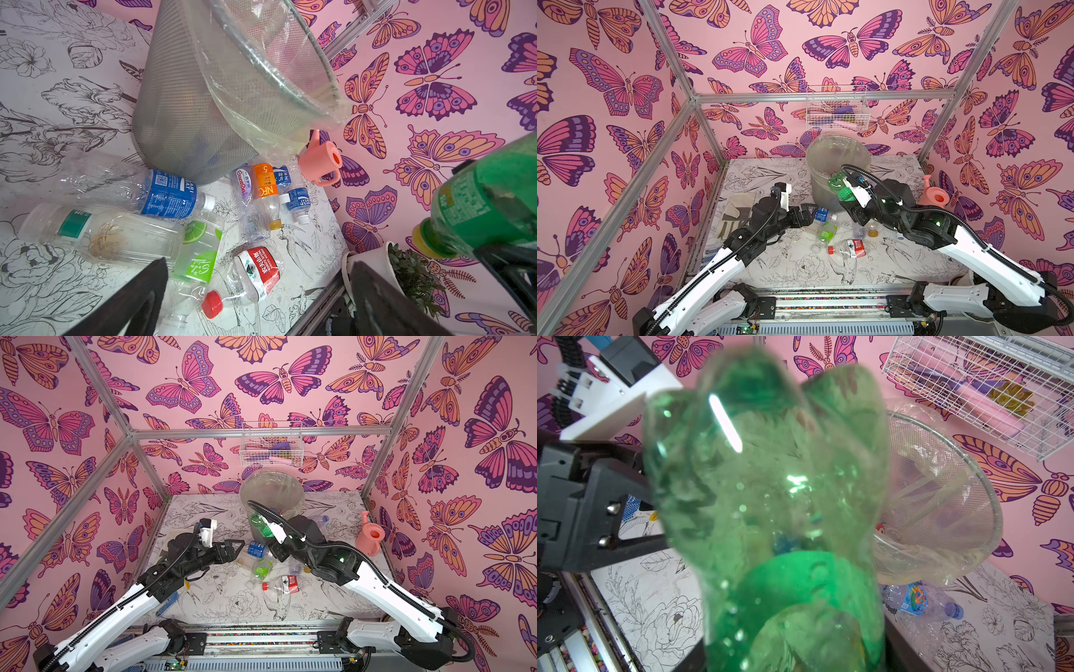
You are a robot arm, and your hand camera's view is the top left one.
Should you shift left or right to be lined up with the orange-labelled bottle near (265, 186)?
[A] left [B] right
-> B
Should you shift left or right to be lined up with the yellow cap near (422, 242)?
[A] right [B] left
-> A
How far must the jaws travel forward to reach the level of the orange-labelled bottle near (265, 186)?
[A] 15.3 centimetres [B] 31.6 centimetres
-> B
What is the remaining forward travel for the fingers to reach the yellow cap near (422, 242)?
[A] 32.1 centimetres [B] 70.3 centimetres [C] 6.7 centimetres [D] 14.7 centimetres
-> C
